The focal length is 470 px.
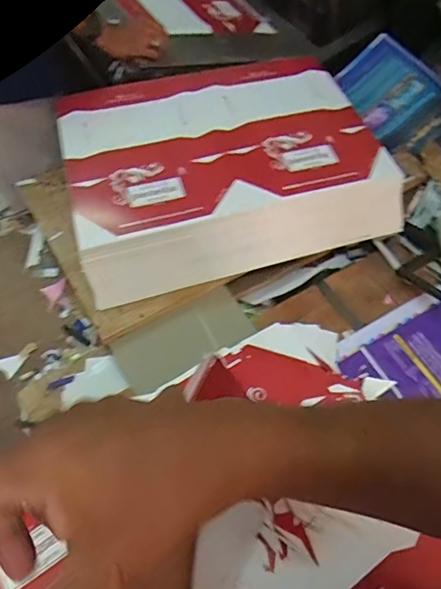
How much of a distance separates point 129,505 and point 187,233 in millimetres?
567

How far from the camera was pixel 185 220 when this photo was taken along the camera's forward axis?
0.74m

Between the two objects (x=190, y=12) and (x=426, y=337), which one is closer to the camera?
(x=426, y=337)

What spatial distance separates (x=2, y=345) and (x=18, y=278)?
0.467ft

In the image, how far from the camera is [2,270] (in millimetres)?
897

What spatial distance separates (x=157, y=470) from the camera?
21.1cm

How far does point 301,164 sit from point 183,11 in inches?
29.15

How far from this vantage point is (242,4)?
142.0cm

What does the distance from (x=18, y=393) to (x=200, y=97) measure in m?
0.66

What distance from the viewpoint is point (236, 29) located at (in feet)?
4.29

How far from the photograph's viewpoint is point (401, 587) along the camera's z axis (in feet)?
1.73

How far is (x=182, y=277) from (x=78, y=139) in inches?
13.62

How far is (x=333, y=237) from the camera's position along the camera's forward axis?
0.83 metres

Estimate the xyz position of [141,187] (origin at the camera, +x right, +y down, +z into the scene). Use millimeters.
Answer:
(-133, -180, 795)

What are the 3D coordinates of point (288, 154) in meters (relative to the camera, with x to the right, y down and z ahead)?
(0.120, -0.247, 0.834)

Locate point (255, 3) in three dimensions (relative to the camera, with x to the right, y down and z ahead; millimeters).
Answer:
(107, -896, 1456)

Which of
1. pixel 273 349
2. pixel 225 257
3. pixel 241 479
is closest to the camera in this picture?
pixel 241 479

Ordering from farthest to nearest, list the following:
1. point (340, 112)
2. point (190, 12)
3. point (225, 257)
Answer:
point (190, 12)
point (340, 112)
point (225, 257)

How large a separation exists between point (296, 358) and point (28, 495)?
1.746ft

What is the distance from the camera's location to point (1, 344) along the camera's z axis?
2.652 ft

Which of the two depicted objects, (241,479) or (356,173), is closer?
(241,479)

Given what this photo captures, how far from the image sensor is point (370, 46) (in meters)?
1.09

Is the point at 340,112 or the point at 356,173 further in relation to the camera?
the point at 340,112
